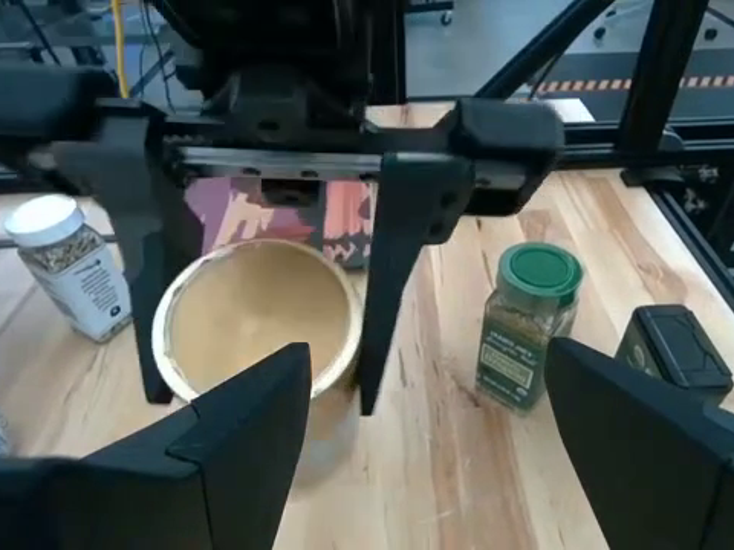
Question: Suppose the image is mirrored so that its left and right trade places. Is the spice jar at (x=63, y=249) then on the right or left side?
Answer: right

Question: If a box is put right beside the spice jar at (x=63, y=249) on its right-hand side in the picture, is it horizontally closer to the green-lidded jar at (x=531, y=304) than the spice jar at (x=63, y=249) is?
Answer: yes

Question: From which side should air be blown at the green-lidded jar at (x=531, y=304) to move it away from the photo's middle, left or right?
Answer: left

